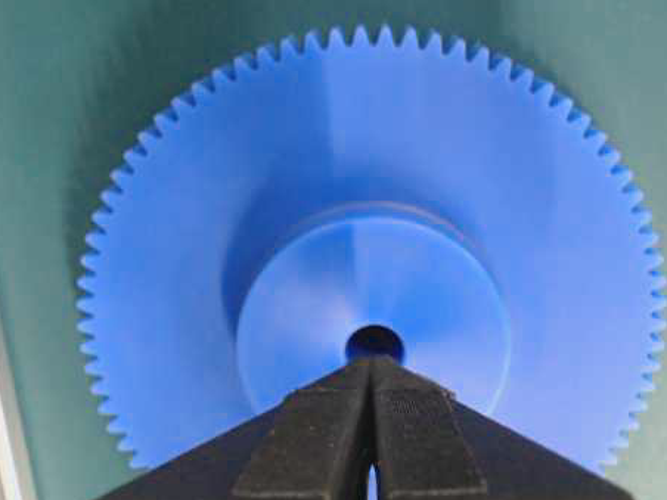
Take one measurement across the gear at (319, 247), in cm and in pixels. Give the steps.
Real size ≈ 12.4 cm
Edge pixels: (91, 246), (657, 250)
Size in the image = sqrt((657 - 91)^2 + (250 - 246)^2) = 566 px
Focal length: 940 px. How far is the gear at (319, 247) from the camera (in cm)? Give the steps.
Distance = focal length * real size / size in the image = 940 * 12.4 / 566 = 20.6 cm
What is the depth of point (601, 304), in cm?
21.0
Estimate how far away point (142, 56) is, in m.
0.202
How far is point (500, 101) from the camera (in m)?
0.195
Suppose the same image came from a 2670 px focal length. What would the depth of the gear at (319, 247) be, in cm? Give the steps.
Distance = focal length * real size / size in the image = 2670 * 12.4 / 566 = 58.5 cm
